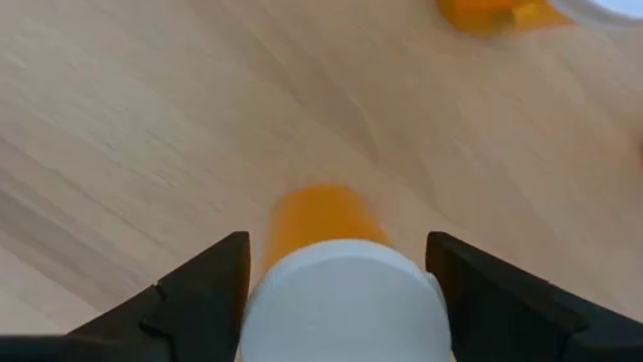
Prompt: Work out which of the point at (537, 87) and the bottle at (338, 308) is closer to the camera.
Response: bottle at (338, 308)

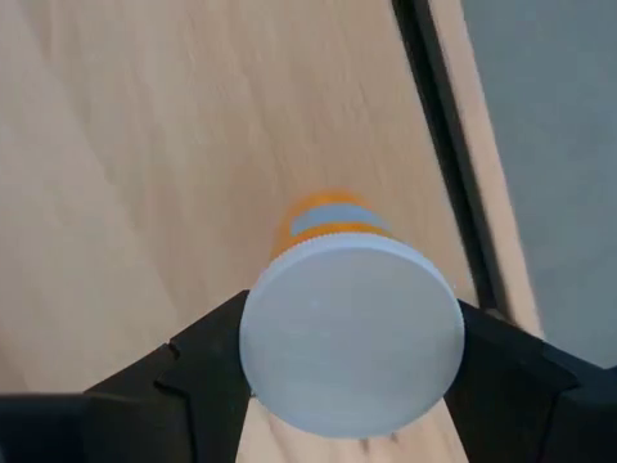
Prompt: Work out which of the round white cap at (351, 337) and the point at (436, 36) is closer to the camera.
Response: round white cap at (351, 337)

